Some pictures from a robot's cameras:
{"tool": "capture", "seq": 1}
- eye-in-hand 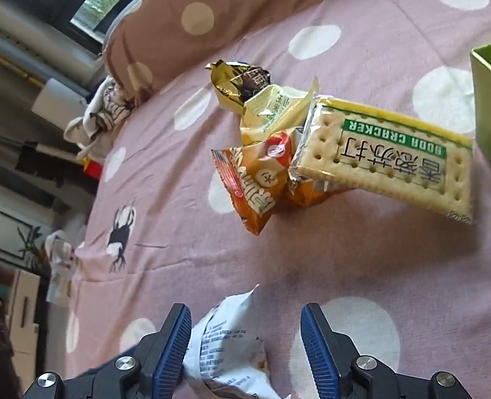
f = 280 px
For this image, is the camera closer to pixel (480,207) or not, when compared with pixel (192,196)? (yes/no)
yes

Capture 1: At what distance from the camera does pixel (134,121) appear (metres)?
0.523 metres

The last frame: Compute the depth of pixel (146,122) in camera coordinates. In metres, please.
0.468 metres

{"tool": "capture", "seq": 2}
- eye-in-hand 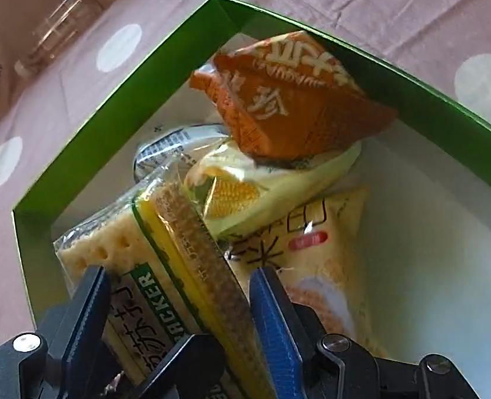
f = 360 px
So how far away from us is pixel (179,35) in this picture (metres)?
0.207 metres

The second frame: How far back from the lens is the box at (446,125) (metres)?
0.124 metres

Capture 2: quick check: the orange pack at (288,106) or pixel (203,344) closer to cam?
pixel (203,344)

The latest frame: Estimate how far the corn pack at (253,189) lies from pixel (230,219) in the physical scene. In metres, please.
0.015 metres

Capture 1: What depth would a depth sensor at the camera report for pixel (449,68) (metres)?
0.166 metres

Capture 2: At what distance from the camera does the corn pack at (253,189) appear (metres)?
0.147 metres

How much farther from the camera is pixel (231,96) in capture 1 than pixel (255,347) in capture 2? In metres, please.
0.147 metres

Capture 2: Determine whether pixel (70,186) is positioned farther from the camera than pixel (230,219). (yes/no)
yes

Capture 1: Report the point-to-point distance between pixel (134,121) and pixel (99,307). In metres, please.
0.370 metres

